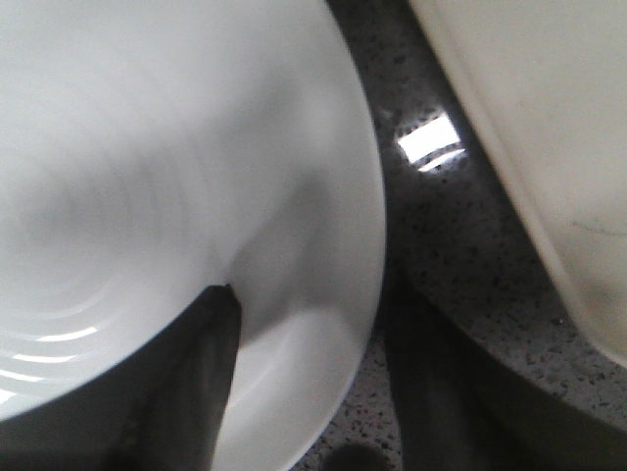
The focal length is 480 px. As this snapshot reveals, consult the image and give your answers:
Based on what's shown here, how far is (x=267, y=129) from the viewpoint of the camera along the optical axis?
0.362 ft

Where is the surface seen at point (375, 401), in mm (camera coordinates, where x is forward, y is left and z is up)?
(131, -17, -51)

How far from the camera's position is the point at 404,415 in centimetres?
10.9

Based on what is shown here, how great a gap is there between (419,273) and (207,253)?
0.05 metres

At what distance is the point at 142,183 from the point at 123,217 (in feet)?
0.03

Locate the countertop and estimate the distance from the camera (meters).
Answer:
[441,255], 0.118 meters

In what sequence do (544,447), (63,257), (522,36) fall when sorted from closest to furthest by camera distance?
(544,447) → (522,36) → (63,257)

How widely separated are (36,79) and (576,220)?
0.417 feet

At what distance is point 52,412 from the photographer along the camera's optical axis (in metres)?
0.07

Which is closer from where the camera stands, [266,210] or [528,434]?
[528,434]

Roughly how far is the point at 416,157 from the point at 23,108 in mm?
92

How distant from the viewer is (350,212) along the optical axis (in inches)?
4.47

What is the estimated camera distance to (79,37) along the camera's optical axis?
108mm

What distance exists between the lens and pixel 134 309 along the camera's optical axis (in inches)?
4.91

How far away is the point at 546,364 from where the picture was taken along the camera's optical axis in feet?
0.41

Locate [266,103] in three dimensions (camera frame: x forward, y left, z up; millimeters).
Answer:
(109, 11, 25)

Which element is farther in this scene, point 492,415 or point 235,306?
point 235,306

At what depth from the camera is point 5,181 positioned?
0.385 feet
